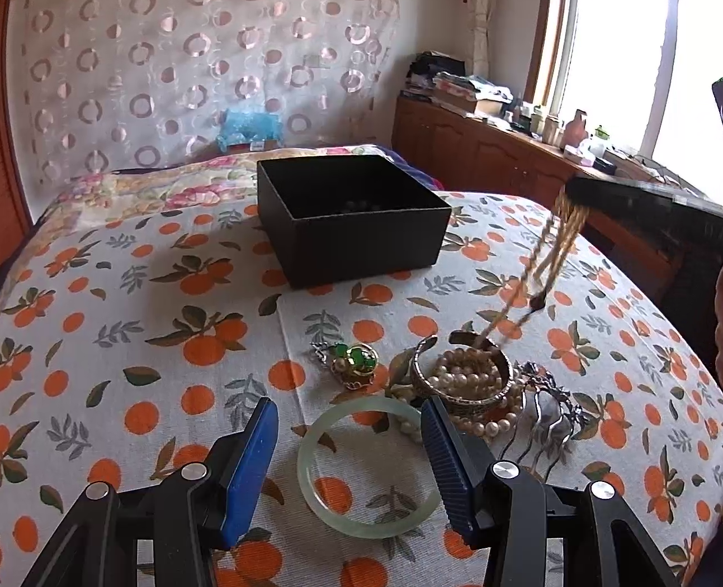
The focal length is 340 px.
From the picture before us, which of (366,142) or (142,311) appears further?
(366,142)

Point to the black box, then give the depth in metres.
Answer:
(363, 243), 0.242 metres

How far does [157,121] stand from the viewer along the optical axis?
1.527 m

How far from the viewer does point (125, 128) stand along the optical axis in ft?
4.752

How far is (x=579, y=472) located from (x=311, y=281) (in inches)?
8.66

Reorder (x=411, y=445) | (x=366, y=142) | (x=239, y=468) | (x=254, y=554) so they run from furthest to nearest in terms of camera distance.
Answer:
(x=366, y=142), (x=411, y=445), (x=254, y=554), (x=239, y=468)

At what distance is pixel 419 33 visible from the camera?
5.897 ft

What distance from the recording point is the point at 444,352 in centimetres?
21.6

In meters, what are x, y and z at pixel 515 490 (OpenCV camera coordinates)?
(0.036, 0.044, 0.063)

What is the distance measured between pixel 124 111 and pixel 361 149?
1.362 m

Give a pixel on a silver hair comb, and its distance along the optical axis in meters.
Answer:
(548, 428), 0.177 meters

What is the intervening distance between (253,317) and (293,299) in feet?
0.107

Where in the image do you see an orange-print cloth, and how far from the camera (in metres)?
(128,358), 0.175 metres

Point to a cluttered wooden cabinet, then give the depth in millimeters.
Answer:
(492, 146), 1509 millimeters

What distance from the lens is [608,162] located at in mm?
1228

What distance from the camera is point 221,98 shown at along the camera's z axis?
164.7cm

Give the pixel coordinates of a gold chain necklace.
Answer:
(553, 257)

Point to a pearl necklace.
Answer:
[467,377]

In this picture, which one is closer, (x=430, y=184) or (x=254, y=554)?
(x=254, y=554)

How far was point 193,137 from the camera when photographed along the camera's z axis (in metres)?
1.700

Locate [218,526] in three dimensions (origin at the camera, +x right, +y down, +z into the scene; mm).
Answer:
(-31, 50, 57)

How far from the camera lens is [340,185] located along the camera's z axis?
0.333 m

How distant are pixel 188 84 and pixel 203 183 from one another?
971mm
